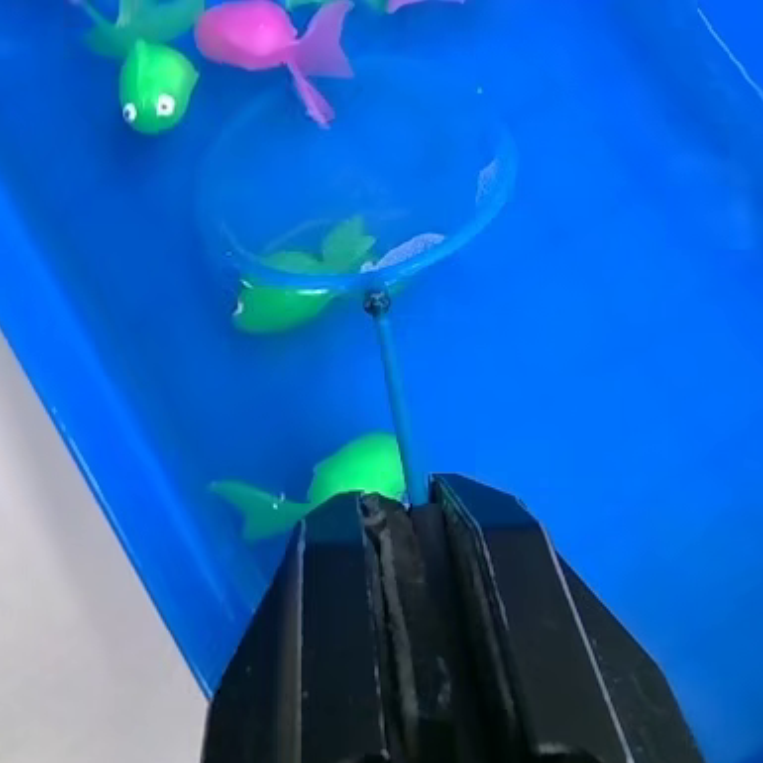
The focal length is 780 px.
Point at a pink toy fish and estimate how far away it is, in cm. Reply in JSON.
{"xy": [250, 34], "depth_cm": 17.5}
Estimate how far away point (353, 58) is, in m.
0.18
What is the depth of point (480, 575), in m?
0.07
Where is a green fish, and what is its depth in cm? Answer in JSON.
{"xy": [157, 76], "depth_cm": 17.0}
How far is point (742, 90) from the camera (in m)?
0.20
